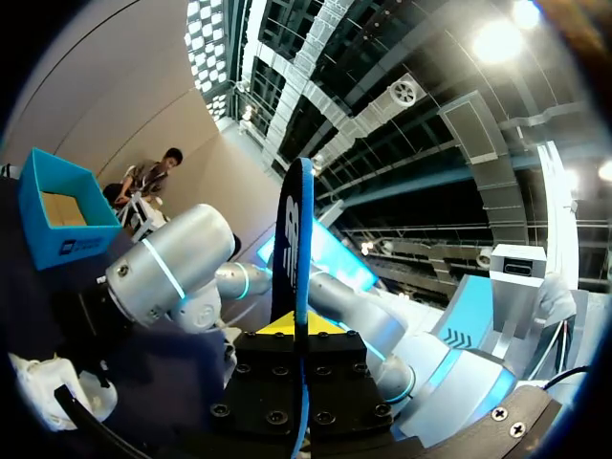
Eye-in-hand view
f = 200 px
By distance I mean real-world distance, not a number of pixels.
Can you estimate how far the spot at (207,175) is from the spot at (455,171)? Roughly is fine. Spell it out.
Four hundred ninety-four centimetres
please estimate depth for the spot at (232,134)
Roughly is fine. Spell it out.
Seven hundred forty-nine centimetres
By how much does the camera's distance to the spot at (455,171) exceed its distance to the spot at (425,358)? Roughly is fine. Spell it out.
Three hundred eighteen centimetres
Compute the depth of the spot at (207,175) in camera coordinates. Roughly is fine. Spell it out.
Two hundred fifteen centimetres
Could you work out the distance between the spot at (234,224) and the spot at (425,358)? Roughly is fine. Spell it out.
Two hundred ten centimetres
